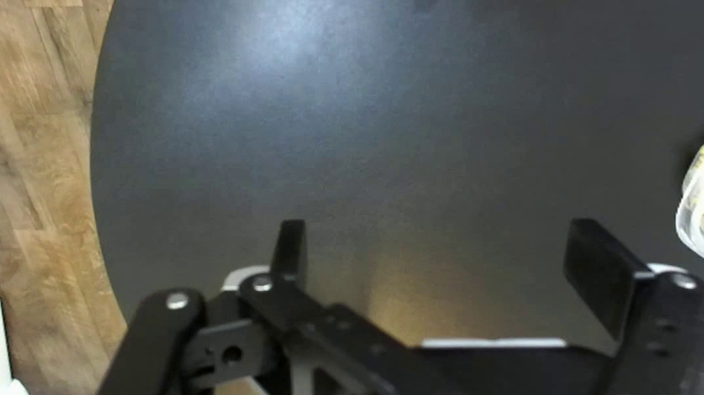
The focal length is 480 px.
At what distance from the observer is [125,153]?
0.441 metres

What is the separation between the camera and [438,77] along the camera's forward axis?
0.376m

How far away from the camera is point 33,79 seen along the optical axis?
51.51 inches

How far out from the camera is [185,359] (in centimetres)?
9.8

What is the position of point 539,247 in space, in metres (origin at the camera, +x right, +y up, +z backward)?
(0.171, -0.046, -0.442)

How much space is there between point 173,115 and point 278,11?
132 millimetres

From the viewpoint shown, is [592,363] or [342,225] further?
[342,225]

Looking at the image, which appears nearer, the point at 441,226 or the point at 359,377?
the point at 359,377

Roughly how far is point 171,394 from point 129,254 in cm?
46.1

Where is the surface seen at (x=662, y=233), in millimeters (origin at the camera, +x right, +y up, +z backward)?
(270, -31, -421)

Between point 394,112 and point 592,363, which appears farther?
point 394,112

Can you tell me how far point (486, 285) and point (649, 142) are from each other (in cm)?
18.7

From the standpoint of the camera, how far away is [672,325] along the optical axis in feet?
0.304

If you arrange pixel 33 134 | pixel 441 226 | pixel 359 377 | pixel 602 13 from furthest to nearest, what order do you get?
pixel 33 134, pixel 441 226, pixel 602 13, pixel 359 377

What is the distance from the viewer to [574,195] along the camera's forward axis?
1.354 feet

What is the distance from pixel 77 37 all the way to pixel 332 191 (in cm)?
113.3

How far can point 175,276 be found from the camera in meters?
0.507

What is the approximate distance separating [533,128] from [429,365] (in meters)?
0.346

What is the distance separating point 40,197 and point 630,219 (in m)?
1.630

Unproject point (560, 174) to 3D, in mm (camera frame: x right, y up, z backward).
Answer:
(174, 20, -405)

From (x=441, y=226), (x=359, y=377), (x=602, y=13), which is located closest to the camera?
(x=359, y=377)

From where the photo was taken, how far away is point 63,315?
175.4cm

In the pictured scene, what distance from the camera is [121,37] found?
15.34 inches
